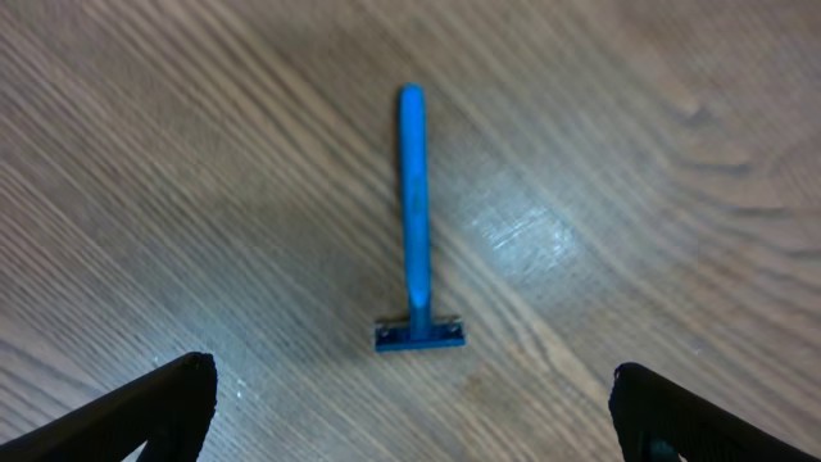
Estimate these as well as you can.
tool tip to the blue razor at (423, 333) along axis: 7.1 centimeters.
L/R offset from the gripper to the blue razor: Right 0.6 centimeters.
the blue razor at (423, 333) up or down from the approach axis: Down.
